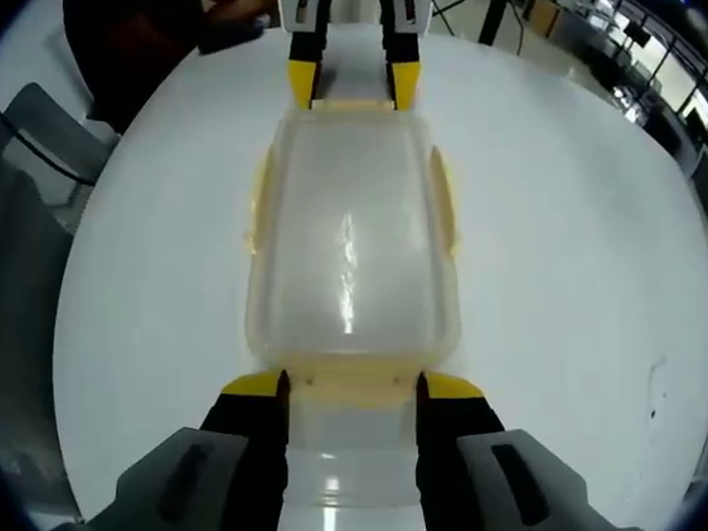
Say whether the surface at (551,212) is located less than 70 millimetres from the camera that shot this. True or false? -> False.
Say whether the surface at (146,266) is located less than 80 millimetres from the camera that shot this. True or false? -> False.
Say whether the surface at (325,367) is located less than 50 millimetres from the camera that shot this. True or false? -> False.
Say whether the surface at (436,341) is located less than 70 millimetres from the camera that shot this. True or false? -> False.
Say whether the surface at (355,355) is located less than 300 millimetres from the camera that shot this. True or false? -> True.
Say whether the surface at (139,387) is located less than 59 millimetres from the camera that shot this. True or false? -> False.
